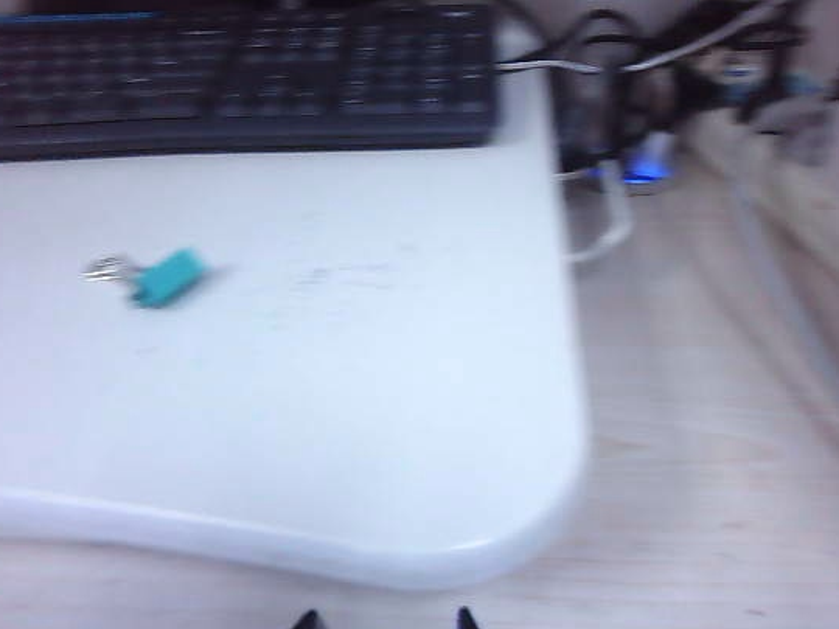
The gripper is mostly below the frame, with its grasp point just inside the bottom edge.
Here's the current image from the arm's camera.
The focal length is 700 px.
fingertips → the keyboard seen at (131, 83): 0.368 m.
